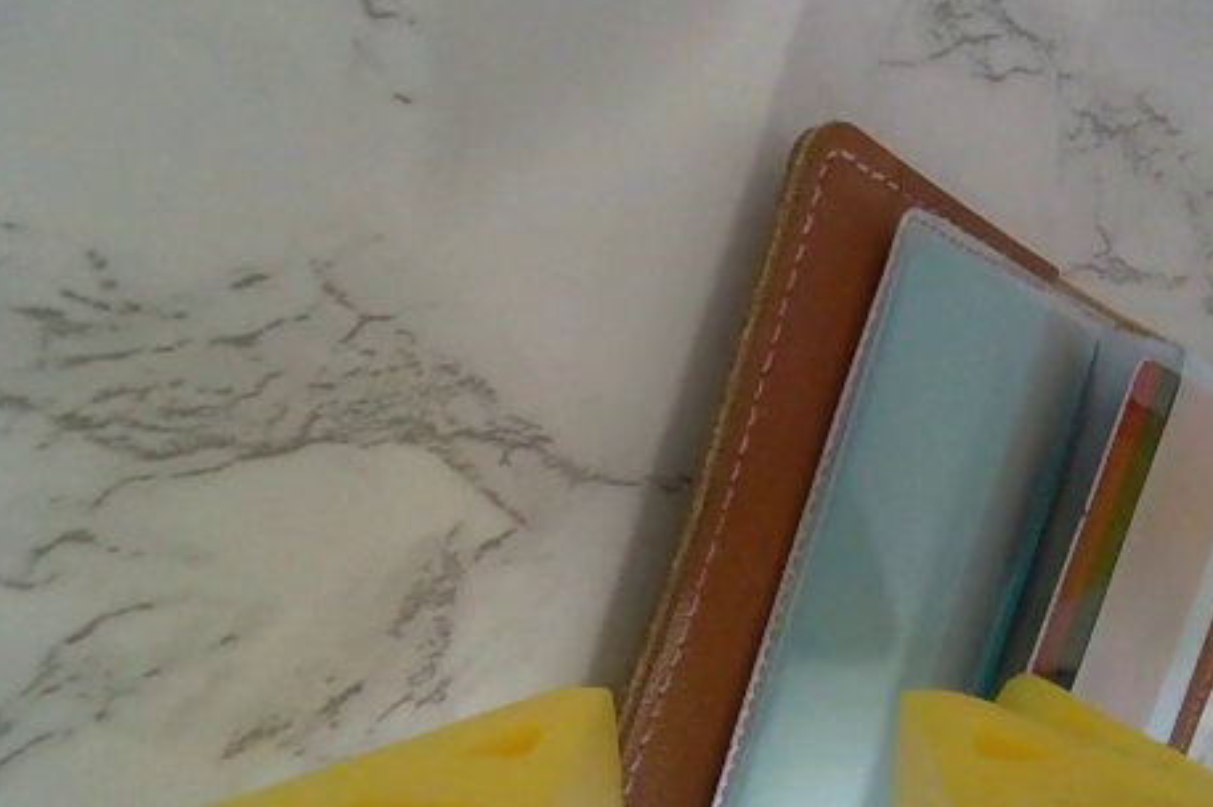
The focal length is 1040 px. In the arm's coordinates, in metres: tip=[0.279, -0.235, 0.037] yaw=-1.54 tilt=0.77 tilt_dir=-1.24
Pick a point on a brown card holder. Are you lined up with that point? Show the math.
Brown card holder: at (848, 192)
Going straight down, the gripper lands at: (592, 634)
Error right in the image ≈ 0.028 m
Error up in the image ≈ 0.047 m
Image right, in the arm's axes = (cos(yaw), sin(yaw)) = (cos(-1.54), sin(-1.54)) = (0.031, -1.000)
Image up, in the arm's axes = (-sin(yaw), cos(yaw)) = (1.000, 0.031)
Move = error right * image right + error up * image up = 0.028 * (0.031, -1.000) + 0.047 * (1.000, 0.031) = (0.048, -0.027) m
New position = tip + move = (0.279, -0.235) + (0.048, -0.027) = (0.327, -0.262) m
Length of the move = sqrt(0.048^2 + (-0.027)^2) = 0.055 m
Lined up (within 0.02 m)? 0.055 >= 0.02, so no
